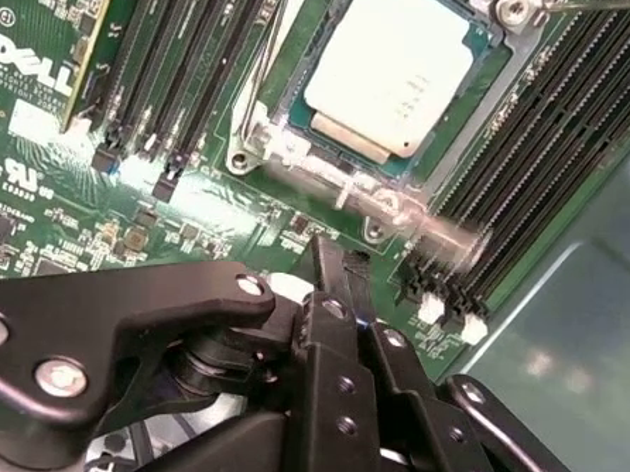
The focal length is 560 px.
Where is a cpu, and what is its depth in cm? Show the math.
Pixel: (397, 67)
Endpoints: (335, 29), (452, 97)
Size in pixels = sqrt((452 - 335)^2 + (97 - 29)^2) = 135 px
True size ≈ 4.2 cm
Distance = focal length * true size / size in pixels = 560 * 4.2 / 135 = 17.4 cm
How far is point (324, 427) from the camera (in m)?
0.081
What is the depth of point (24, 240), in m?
0.206
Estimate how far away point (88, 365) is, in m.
0.073
